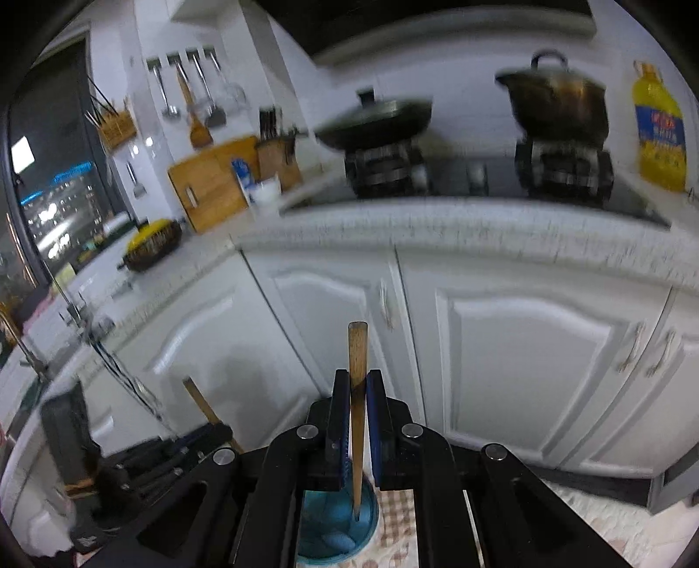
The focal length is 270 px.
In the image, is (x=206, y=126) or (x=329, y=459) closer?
(x=329, y=459)

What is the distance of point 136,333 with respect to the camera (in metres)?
0.452

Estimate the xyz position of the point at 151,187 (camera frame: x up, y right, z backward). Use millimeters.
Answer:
(496, -811, -781)

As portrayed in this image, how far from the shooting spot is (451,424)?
2.120 feet

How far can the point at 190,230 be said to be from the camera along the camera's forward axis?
2.738ft

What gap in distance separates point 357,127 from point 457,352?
0.498 metres

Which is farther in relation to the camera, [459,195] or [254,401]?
[254,401]

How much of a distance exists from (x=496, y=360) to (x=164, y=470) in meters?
0.483

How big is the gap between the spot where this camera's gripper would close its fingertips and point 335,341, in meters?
0.560

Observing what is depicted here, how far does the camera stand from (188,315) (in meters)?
0.565

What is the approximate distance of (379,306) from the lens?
49.7 cm

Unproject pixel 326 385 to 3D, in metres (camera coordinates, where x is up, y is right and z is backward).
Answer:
(-0.270, -0.094, -0.944)

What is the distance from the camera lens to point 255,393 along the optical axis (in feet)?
2.518

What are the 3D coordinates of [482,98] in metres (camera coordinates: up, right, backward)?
(0.611, 0.377, -0.530)

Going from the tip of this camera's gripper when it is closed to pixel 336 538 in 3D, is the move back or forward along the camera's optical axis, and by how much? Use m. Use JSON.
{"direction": "forward", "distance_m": 0.059}

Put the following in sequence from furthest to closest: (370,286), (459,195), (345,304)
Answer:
(345,304), (370,286), (459,195)

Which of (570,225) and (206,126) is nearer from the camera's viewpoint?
(570,225)

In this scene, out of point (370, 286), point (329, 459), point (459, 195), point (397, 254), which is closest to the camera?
point (329, 459)

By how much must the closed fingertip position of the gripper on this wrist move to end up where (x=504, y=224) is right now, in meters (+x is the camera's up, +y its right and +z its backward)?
(0.133, 0.170, -0.127)

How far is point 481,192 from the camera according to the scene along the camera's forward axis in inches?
13.05

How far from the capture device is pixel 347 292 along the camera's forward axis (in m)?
0.526

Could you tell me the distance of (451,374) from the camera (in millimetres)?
514

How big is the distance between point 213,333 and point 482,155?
0.865 m

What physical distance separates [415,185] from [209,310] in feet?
1.800

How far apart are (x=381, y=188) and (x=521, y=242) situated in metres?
0.311

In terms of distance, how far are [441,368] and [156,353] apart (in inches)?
25.08

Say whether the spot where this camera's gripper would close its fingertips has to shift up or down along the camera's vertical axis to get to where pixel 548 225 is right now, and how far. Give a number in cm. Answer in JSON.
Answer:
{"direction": "up", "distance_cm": 13.0}
